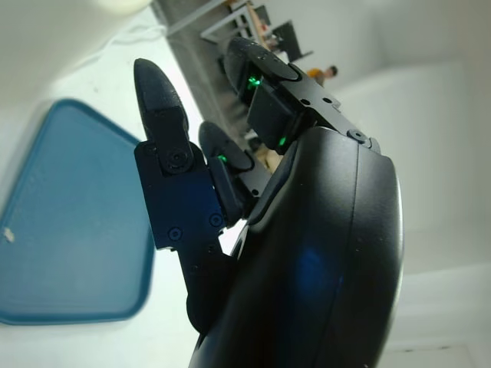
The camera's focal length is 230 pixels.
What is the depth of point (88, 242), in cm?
24.5
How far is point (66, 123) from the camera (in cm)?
25.6
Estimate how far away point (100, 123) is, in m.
0.296
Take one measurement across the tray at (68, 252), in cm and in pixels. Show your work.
Real span: about 24.0 cm
Edges: (77, 100), (77, 323)
Apparent span = 323 - 100 = 223 px
